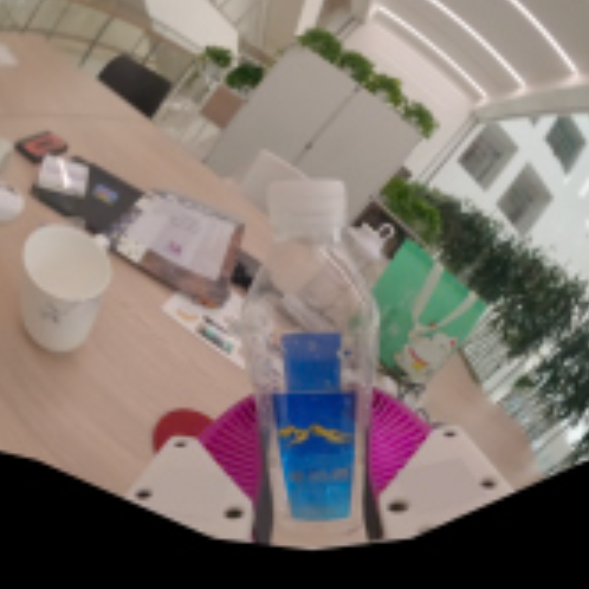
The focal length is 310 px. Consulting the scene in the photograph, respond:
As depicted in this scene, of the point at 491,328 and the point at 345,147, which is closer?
the point at 345,147

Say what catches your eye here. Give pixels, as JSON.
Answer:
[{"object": "table", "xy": [40, 406]}, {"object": "water bottle", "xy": [314, 406]}]

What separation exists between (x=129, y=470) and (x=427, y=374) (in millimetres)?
643

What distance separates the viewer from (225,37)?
393.2cm

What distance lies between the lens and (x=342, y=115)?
245.5 cm

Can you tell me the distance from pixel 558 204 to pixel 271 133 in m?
5.282

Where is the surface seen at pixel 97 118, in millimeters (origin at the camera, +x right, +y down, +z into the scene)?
(-568, -472, 627)

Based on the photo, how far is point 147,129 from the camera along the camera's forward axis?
0.827m

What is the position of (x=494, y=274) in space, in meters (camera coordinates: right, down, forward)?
(2.361, -0.187, 3.113)

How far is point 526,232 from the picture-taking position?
4.546 metres

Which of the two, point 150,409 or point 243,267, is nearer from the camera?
point 150,409

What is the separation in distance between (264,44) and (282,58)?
3.871m

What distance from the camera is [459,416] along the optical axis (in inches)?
29.62

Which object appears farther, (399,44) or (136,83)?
(399,44)

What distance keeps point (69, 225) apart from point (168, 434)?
12.25 inches

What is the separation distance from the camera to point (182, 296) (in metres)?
0.428

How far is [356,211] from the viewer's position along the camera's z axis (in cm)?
279.3

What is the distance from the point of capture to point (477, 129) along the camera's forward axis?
5224 millimetres
